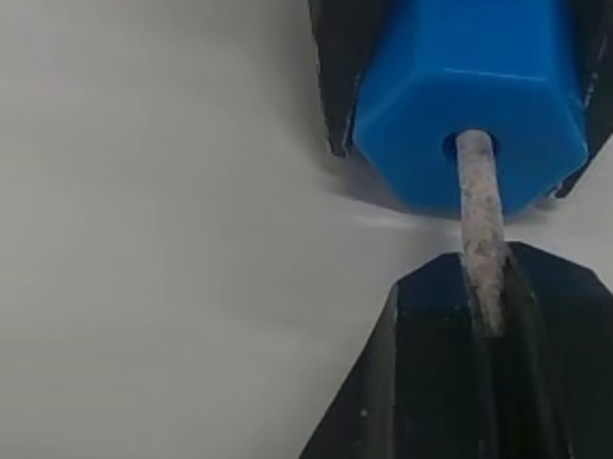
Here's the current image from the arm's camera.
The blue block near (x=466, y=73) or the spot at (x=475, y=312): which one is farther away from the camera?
blue block near (x=466, y=73)

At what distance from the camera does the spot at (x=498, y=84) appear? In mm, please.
99

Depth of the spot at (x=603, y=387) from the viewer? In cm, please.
6.4

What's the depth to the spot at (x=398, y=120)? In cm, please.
10.4

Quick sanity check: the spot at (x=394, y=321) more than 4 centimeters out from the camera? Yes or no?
yes

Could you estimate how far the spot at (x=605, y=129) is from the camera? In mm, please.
106

